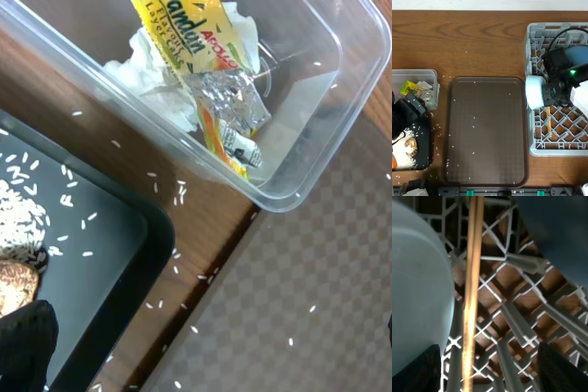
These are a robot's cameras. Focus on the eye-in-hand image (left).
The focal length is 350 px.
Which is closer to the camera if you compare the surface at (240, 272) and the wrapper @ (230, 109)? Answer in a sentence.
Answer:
In this photo, of the surface at (240, 272) and the wrapper @ (230, 109), the one closer to the camera is the wrapper @ (230, 109).
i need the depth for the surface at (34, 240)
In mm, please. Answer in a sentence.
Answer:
The surface at (34, 240) sits 235 mm from the camera.
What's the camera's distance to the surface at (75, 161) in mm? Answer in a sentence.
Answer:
Relative to the camera, the surface at (75, 161) sits at a depth of 236 mm.
